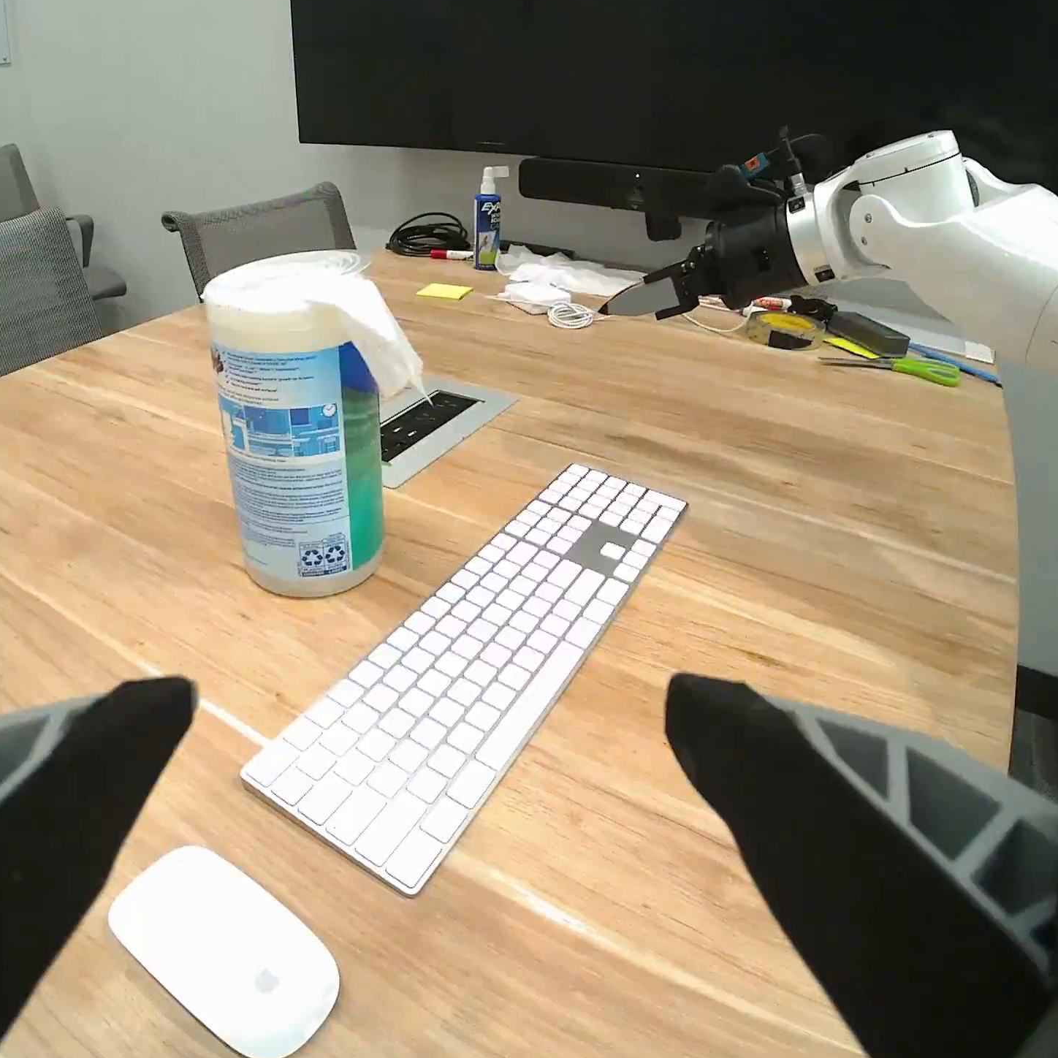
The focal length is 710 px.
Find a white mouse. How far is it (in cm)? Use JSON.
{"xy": [210, 934], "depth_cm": 28.5}
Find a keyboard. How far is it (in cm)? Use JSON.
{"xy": [405, 747], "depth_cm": 38.4}
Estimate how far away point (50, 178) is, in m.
2.303
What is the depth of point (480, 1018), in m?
0.272
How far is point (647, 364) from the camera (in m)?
0.921
